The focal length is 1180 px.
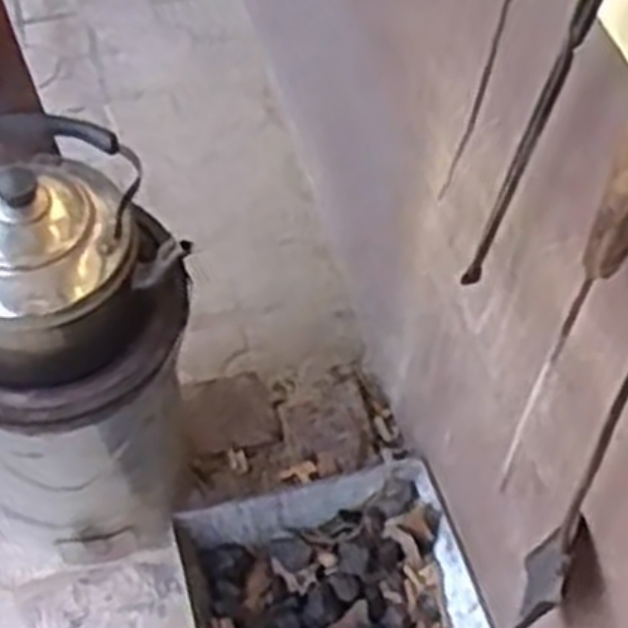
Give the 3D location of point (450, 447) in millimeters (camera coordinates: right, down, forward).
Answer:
(155, 154, 1366)

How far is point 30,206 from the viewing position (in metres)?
1.046

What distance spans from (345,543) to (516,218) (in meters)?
0.529

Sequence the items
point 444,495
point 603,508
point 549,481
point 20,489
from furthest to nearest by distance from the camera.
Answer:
point 444,495
point 20,489
point 549,481
point 603,508

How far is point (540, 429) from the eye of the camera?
1.109 m

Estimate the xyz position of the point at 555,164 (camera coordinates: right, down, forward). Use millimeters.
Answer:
(194, -120, 992)

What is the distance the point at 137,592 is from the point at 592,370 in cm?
69.2

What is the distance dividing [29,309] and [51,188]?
0.124m

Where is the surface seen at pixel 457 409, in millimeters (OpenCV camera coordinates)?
(158, 107, 1323)

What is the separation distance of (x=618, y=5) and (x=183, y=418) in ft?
2.910

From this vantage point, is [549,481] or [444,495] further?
[444,495]

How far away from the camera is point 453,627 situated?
138.3cm

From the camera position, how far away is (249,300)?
1.714 meters

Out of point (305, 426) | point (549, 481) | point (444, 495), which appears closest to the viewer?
point (549, 481)

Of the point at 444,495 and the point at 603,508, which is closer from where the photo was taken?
the point at 603,508

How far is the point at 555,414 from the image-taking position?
1.074 metres

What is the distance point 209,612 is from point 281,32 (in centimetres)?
92.6

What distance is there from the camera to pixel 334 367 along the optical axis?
1573 mm

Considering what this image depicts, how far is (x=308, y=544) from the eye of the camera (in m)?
1.429

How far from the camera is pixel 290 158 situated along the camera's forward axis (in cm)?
184.2

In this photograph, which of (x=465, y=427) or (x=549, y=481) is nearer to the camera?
(x=549, y=481)

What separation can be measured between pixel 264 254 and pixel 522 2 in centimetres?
85.7

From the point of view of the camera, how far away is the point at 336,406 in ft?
5.047
